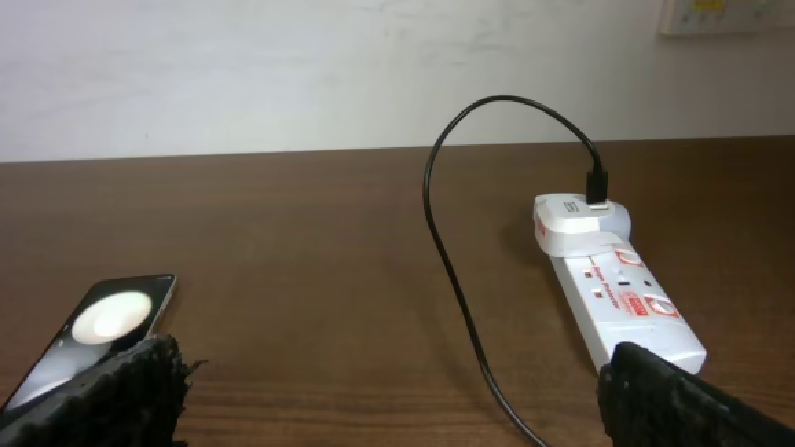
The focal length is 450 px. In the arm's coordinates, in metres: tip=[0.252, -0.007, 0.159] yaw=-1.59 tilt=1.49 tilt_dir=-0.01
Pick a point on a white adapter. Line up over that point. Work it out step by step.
White adapter: pixel (582, 220)
Where the gripper would land: below the image
Error right in the image ≈ 0.135 m
Error up in the image ≈ 0.229 m
Image right, in the arm's axes = (cos(yaw), sin(yaw)) = (cos(-1.59), sin(-1.59)) = (-0.019, -1.000)
Image up, in the arm's axes = (-sin(yaw), cos(yaw)) = (1.000, -0.019)
Move = error right × image right + error up × image up = 0.135 × (-0.019, -1.000) + 0.229 × (1.000, -0.019) = (0.226, -0.139) m
Target = tip + move = (0.252, -0.007) + (0.226, -0.139) = (0.478, -0.146) m
Length of the move = √(0.226² + (-0.139)²) = 0.265 m
Lined up already (within 0.02 m)? 0.265 ≥ 0.02, so no
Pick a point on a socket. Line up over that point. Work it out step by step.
Socket: pixel (608, 279)
Where the gripper would land: below the image
Error right in the image ≈ 0.146 m
Error up in the image ≈ 0.193 m
Image right, in the arm's axes = (cos(yaw), sin(yaw)) = (cos(-1.59), sin(-1.59)) = (-0.019, -1.000)
Image up, in the arm's axes = (-sin(yaw), cos(yaw)) = (1.000, -0.019)
Move = error right × image right + error up × image up = 0.146 × (-0.019, -1.000) + 0.193 × (1.000, -0.019) = (0.190, -0.150) m
Target = tip + move = (0.252, -0.007) + (0.190, -0.150) = (0.442, -0.157) m
Length of the move = √(0.190² + (-0.150)²) = 0.242 m
Lined up already (within 0.02 m)? 0.242 ≥ 0.02, so no
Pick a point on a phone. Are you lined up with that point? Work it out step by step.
Phone: pixel (92, 326)
Where the gripper would land: below the image
Error right in the image ≈ -0.245 m
Error up in the image ≈ 0.180 m
Image right, in the arm's axes = (cos(yaw), sin(yaw)) = (cos(-1.59), sin(-1.59)) = (-0.019, -1.000)
Image up, in the arm's axes = (-sin(yaw), cos(yaw)) = (1.000, -0.019)
Move = error right × image right + error up × image up = -0.245 × (-0.019, -1.000) + 0.180 × (1.000, -0.019) = (0.185, 0.242) m
Target = tip + move = (0.252, -0.007) + (0.185, 0.242) = (0.437, 0.235) m
Length of the move = √(0.185² + 0.242²) = 0.305 m
Lined up (within 0.02 m)? 0.305 ≥ 0.02, so no
